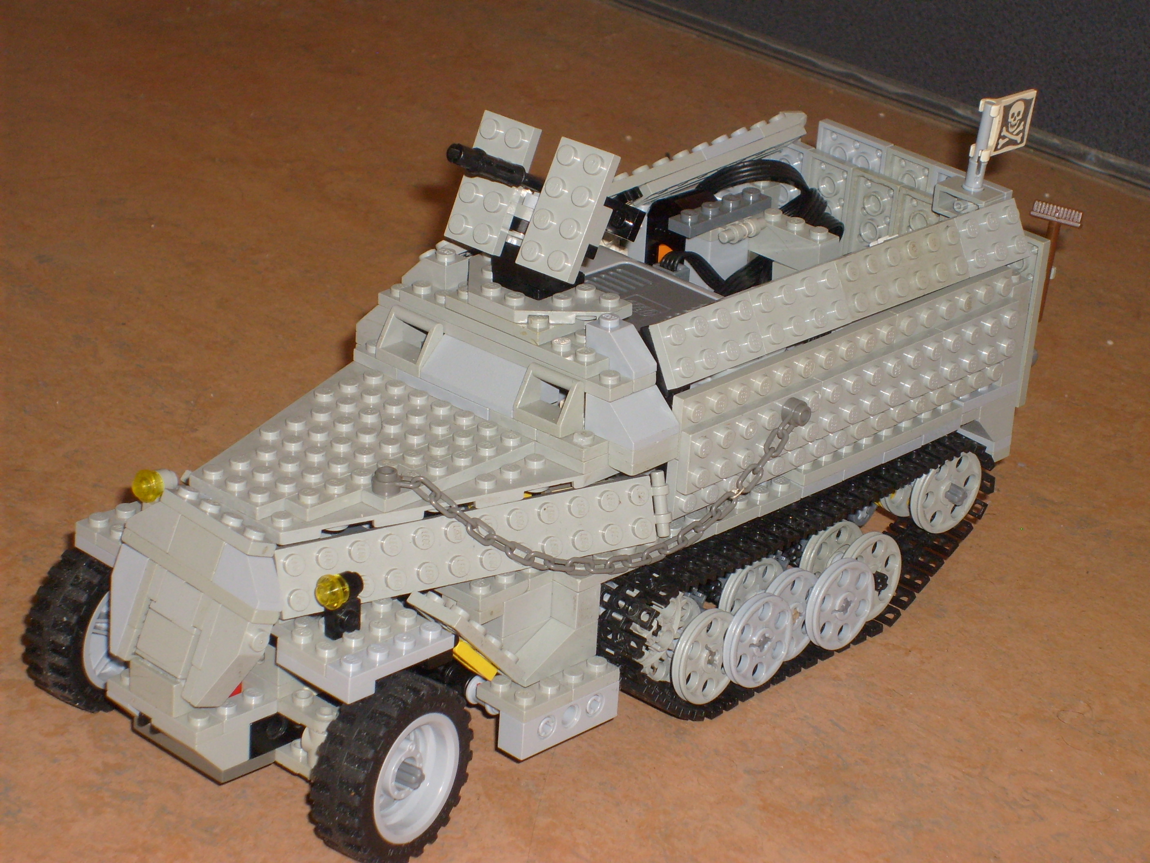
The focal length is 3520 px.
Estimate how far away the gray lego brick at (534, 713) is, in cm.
83.2
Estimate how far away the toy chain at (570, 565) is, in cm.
82.9
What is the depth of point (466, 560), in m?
0.810
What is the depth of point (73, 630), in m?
0.846
